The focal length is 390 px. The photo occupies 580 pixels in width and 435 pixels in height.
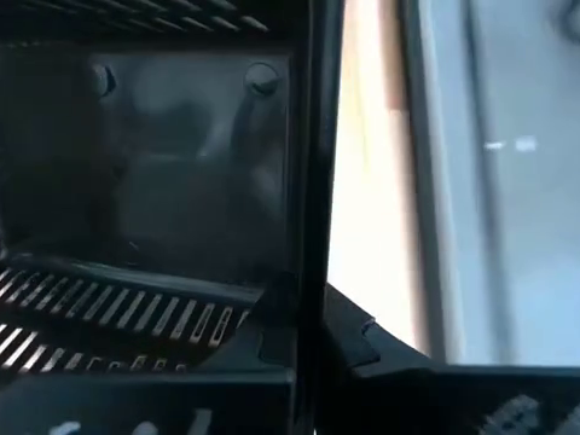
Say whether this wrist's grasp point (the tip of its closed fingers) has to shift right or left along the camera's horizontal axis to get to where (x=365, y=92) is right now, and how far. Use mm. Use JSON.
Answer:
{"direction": "right", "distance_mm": 68}

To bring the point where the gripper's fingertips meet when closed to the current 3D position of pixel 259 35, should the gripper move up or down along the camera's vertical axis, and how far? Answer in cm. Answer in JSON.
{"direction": "up", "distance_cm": 9.6}

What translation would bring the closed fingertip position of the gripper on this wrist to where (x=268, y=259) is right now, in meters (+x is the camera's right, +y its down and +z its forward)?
(-0.013, 0.003, 0.096)

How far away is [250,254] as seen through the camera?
0.206 m

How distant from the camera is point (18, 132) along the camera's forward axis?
0.199 meters

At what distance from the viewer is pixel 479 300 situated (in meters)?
0.406

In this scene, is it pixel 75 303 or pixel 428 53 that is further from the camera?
pixel 428 53

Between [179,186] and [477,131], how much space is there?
13.23 inches

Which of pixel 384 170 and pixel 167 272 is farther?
pixel 384 170

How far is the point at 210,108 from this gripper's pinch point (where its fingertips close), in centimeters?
10.7

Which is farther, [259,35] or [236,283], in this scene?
[236,283]

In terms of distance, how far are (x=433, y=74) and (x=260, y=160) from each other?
0.912ft

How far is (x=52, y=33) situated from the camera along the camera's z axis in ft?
0.568

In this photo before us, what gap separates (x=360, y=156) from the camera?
36.6 centimetres

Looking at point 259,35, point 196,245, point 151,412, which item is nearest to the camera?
point 151,412

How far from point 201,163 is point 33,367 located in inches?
4.78

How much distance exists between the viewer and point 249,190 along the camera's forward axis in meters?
0.193

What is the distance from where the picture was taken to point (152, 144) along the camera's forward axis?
192 mm

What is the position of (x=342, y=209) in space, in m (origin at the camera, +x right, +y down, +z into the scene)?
(0.046, -0.007, 0.356)

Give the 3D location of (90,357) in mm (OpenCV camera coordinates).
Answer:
(-93, 65, 175)

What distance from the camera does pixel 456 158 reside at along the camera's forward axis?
399 mm

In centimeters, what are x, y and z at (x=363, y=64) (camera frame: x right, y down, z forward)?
(6.8, -14.3, 37.2)

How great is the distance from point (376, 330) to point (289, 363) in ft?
0.065

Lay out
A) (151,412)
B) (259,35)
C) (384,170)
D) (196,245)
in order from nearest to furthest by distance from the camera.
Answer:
1. (151,412)
2. (259,35)
3. (196,245)
4. (384,170)

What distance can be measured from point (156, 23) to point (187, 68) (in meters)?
0.022

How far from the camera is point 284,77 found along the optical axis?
0.171m

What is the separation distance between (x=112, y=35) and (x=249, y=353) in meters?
0.169
